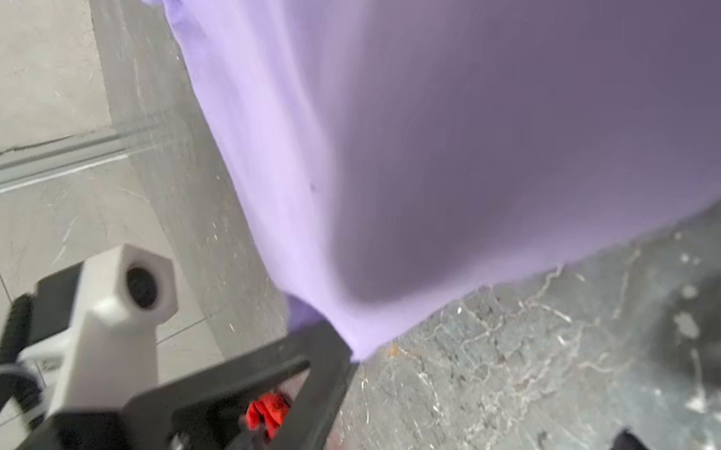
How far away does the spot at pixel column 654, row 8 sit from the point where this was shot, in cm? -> 6.9 centimetres
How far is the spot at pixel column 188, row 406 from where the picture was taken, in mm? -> 178 millimetres
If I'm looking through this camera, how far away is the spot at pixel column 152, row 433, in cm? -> 17.6 centimetres
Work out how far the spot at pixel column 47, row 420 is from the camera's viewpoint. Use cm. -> 16.4 centimetres
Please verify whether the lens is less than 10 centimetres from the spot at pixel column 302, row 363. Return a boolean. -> False
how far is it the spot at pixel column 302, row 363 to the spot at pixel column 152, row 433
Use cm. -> 5.1 centimetres
